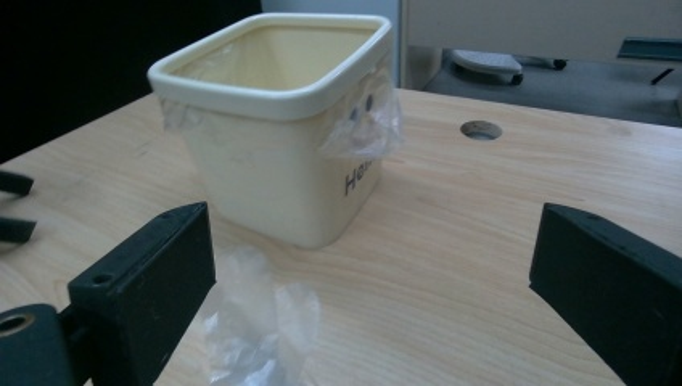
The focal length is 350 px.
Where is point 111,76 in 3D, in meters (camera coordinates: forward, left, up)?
(0.900, 0.592, 0.306)

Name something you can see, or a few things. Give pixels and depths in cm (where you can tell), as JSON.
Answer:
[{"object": "bag", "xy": [256, 327]}, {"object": "tub", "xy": [277, 121], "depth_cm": 22.7}]

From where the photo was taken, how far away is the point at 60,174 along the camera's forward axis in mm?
451

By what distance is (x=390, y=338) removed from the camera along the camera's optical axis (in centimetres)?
24.8

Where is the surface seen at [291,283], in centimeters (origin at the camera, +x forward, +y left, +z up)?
(28.9, 3.9, -7.4)

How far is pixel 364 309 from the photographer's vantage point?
10.49 inches

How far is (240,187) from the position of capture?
0.980 feet

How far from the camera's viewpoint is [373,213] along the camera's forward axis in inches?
13.62

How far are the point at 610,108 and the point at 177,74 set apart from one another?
1.948 metres

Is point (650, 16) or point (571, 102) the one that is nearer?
point (650, 16)

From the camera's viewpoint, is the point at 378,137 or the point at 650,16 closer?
the point at 378,137

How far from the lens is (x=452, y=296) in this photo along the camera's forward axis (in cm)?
26.9

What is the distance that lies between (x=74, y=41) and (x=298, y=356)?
0.950 metres

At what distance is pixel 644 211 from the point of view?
31.7cm

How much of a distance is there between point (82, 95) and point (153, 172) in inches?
25.04

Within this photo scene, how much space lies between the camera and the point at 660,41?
3.777ft

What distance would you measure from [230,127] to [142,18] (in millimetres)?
892

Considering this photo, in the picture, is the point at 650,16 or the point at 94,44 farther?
the point at 650,16
